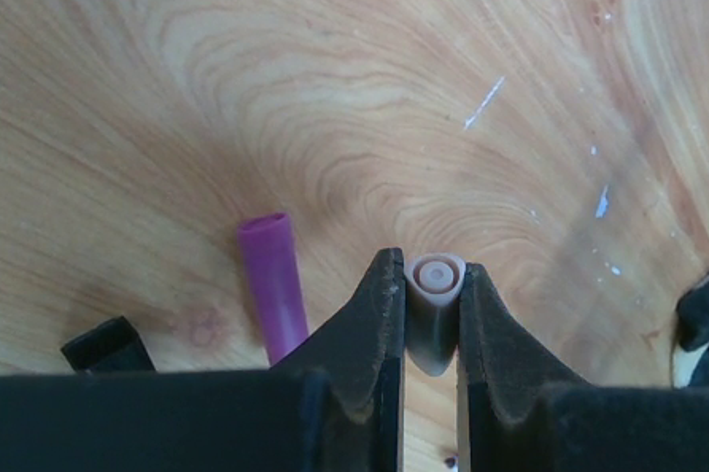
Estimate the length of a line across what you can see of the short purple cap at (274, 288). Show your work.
Actual size ≈ 1.1 cm
Edges: (252, 292), (299, 284)
Size in pixels = sqrt((299 - 252)^2 + (292 - 284)^2) = 48 px
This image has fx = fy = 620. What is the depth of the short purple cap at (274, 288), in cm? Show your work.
Depth = focal length * actual size / size in pixels = 620 * 1.1 / 48 = 14.2 cm
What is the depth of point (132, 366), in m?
0.12
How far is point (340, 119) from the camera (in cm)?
15.8
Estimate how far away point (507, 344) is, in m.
0.09
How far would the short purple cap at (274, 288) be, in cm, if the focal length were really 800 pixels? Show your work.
Depth = focal length * actual size / size in pixels = 800 * 1.1 / 48 = 18.3 cm
